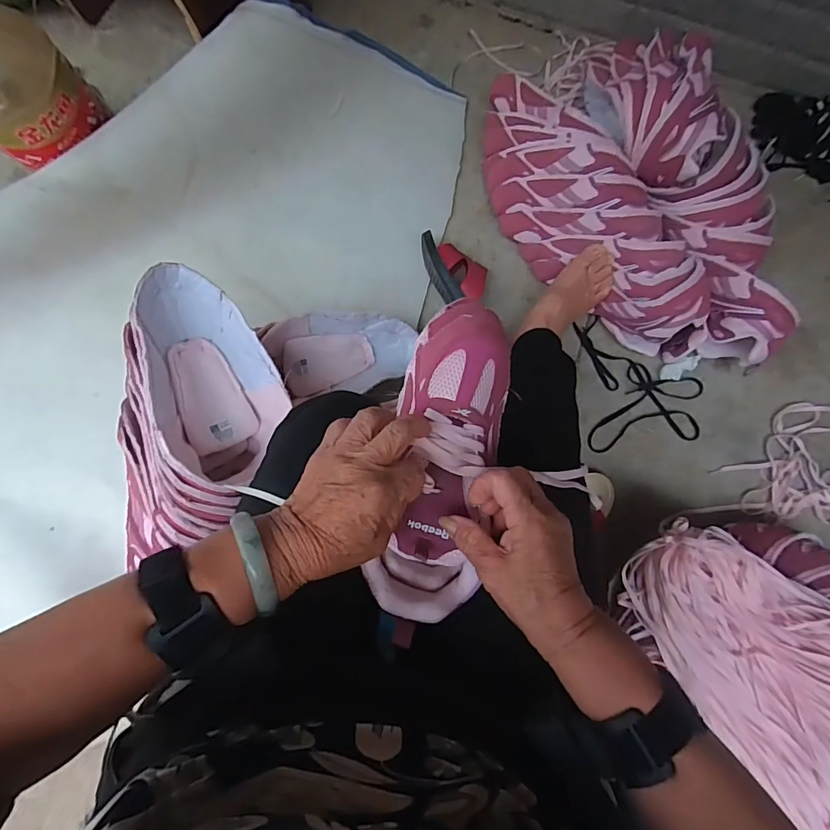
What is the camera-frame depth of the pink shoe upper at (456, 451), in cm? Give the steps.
Edge pixels: (475, 301), (413, 621)
Real size across the view: about 27.7 cm
Size in pixels = sqrt((475 - 413)^2 + (621 - 301)^2) = 326 px
Focal length: about 460 px
Depth = focal length * real size / size in pixels = 460 * 27.7 / 326 = 39.1 cm
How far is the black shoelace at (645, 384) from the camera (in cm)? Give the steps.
Edge pixels: (597, 315), (597, 454)
Real size across the view: about 24.1 cm
Size in pixels = 454 - 315 = 139 px
Depth = focal length * real size / size in pixels = 460 * 24.1 / 139 = 79.8 cm
